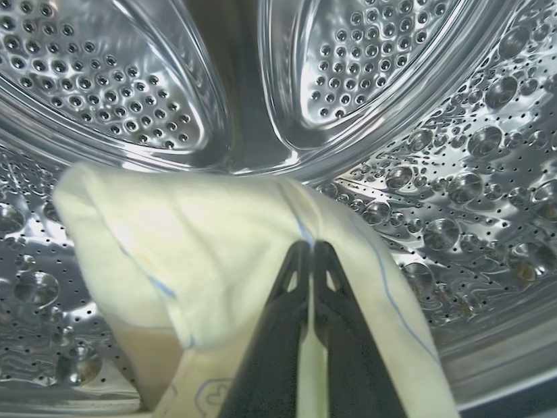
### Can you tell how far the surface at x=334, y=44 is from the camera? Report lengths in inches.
Its depth is about 11.3 in.

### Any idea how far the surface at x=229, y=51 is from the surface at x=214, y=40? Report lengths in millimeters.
Estimated: 15 mm.

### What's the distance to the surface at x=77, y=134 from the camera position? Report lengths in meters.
Approximately 0.313 m.

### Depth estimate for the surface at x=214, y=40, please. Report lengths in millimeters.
Roughly 276 mm from the viewpoint.

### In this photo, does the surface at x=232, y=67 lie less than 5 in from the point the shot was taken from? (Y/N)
N

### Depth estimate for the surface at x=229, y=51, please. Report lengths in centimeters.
Roughly 28.3 cm.

